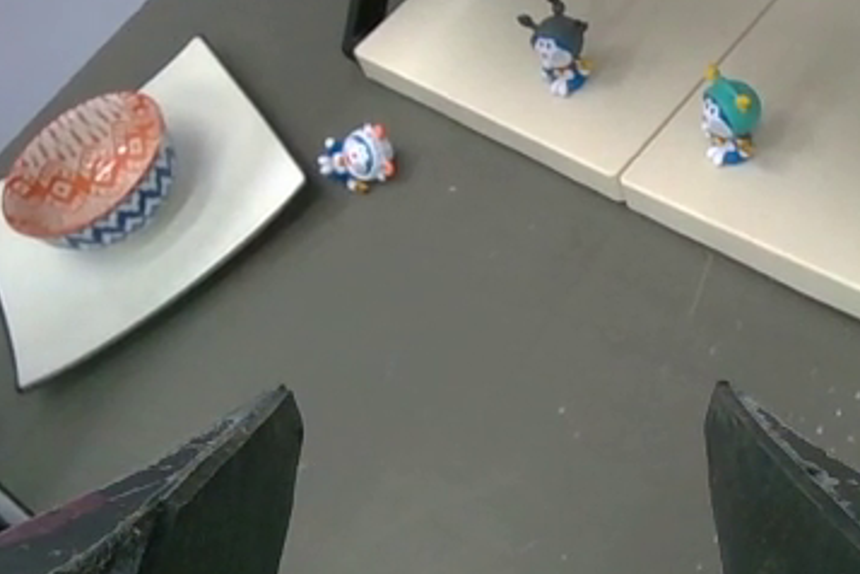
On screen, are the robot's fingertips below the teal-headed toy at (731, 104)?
yes

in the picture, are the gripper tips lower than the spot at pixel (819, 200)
yes

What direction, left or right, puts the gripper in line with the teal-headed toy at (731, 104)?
right

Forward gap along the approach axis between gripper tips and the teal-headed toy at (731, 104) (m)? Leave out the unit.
0.272

